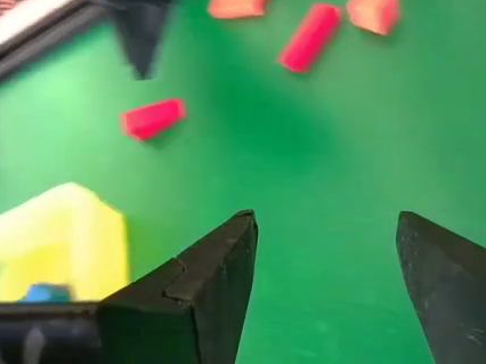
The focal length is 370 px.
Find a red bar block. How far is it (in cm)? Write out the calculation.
Position in the image: (315, 32)
Endpoints: (298, 29), (324, 45)
Size in the image = √((324 − 298)² + (45 − 29)²) = 31 px
Physical size ≈ 3.2 cm
Distance from the camera = focal length × physical size ÷ size in the image = 370 × 3.2 ÷ 31 = 38.2 cm
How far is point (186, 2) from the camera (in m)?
0.492
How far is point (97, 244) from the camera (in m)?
0.331
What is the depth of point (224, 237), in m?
0.085
